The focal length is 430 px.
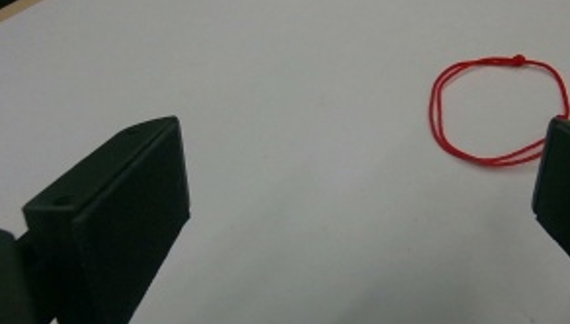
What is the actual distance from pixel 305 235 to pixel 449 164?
0.06 m

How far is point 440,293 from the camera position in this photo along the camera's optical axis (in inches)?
4.73

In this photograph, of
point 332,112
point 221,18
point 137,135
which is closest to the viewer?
point 137,135

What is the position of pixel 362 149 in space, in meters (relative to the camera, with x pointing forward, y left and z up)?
(0.163, -0.030, 0.005)

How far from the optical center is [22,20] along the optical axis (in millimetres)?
351

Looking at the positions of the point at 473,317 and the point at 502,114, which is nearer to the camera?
the point at 473,317

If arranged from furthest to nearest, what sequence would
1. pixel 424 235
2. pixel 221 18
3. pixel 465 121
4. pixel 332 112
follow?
pixel 221 18 > pixel 332 112 > pixel 465 121 > pixel 424 235

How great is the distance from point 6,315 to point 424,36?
18.7cm

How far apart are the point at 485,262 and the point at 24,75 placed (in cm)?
29.3

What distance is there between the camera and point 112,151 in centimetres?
8.7

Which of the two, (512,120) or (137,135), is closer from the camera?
(137,135)

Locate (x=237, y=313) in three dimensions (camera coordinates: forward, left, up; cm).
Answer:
(13.8, 1.5, -4.8)

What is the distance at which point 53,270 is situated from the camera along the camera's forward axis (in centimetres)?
6.9

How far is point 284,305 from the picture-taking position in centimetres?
13.4

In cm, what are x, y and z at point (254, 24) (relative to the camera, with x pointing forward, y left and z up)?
(24.5, 1.7, 7.9)

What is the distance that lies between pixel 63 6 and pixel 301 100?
0.25 meters

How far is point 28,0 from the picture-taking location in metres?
0.39

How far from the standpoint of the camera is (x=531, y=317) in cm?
10.8

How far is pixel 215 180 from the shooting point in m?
0.18

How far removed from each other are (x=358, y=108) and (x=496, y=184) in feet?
0.22

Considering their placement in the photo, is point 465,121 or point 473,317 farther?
point 465,121

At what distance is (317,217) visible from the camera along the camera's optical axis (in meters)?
0.15

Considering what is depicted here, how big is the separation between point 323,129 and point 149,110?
97 millimetres
